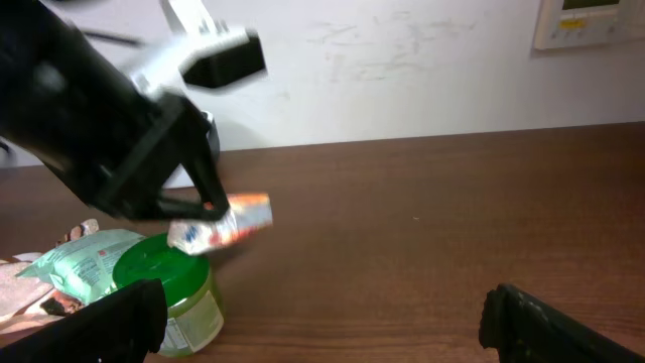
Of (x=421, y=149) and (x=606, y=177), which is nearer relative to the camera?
(x=606, y=177)

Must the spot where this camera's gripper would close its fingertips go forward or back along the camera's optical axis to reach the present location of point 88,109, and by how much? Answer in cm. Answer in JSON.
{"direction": "forward", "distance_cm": 4.9}

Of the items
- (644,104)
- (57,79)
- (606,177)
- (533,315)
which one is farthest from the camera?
(644,104)

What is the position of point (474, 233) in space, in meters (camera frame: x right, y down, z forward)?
(0.176, 0.061, 0.372)

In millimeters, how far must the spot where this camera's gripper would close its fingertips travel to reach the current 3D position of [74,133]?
130

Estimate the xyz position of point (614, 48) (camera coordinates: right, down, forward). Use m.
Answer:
(0.495, -0.221, 0.545)

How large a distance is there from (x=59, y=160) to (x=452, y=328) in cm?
29.1

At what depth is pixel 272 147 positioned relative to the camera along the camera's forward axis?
25.27 inches

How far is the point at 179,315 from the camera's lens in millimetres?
244

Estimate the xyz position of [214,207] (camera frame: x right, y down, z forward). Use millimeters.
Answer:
(-75, 19, 234)

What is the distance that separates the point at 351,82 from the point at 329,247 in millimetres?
329

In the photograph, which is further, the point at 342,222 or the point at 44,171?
the point at 44,171

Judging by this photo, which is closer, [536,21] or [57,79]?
[57,79]

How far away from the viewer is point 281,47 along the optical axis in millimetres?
555

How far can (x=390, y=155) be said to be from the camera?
0.563m

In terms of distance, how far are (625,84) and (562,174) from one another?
10.80 inches

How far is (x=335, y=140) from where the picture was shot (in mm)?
637

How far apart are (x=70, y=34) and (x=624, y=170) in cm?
62.8

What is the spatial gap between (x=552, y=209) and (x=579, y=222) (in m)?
0.032

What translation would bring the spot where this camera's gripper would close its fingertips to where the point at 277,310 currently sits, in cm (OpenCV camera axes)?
(-3.9, 8.6, 20.9)

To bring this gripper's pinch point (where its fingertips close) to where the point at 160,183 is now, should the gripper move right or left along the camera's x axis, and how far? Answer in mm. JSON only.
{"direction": "left", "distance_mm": 81}

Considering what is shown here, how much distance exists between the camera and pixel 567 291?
0.955 feet

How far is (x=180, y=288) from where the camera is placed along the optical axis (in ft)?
0.782

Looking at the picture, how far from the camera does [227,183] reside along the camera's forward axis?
533mm

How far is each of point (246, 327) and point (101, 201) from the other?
193 mm

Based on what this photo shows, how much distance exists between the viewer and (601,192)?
1.370 ft

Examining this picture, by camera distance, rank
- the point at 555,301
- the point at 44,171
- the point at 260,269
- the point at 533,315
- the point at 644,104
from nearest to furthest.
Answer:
1. the point at 533,315
2. the point at 555,301
3. the point at 260,269
4. the point at 644,104
5. the point at 44,171
